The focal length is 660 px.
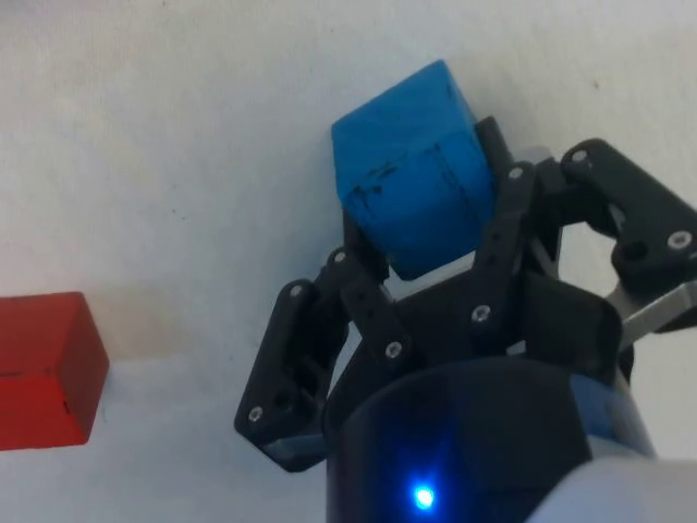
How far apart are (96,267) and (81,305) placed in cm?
2.0

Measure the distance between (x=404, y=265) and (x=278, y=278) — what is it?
9.9 centimetres

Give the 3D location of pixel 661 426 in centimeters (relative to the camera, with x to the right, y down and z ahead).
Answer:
(18.9, 9.4, 40.7)

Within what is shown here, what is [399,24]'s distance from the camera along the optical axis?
0.23 metres

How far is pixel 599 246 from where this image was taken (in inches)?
12.12

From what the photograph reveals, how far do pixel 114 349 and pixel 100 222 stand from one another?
77mm

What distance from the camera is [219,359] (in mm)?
338

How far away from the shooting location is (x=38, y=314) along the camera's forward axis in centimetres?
29.1

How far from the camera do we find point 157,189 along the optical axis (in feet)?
0.89

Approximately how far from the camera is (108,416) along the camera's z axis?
0.36 m

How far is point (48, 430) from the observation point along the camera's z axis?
286 mm

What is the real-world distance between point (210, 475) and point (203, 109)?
242 millimetres

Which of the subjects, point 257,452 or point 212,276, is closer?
point 212,276

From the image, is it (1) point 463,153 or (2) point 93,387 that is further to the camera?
(2) point 93,387

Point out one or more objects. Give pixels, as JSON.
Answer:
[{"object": "blue cube", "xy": [415, 181]}]

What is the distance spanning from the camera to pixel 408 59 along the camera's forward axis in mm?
243

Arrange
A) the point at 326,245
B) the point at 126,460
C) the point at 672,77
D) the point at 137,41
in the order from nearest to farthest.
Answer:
the point at 137,41 < the point at 672,77 < the point at 326,245 < the point at 126,460

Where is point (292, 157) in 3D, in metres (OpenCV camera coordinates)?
(-0.023, -0.046, 0.265)
